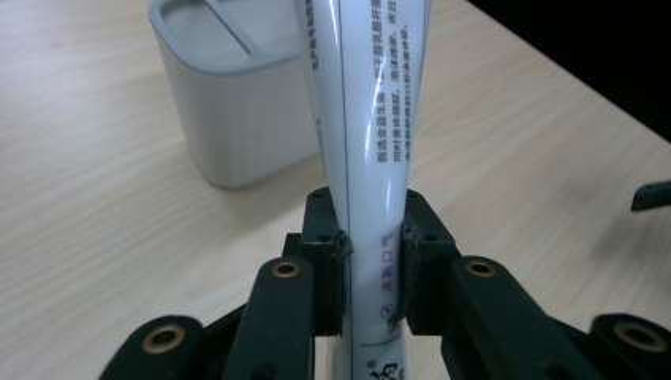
**distance from camera to the spot at pixel (8, 265) in cm?**
20.3

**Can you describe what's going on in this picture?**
A black gripper is holding a white tube with printed Chinese text upright over a light wooden surface. Behind it, to the left, stands a pale container with a grey rim and a divided top. The upper right corner of the view is dark, and a small black object pokes in at the right edge.

**Find the distance between the grey holder at (230, 119) and the tube at (372, 149). Use cm.**
13.8

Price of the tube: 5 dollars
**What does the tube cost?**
The tube costs 5 dollars.

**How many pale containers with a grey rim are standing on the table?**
There is one.

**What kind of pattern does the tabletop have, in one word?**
Woodgrain

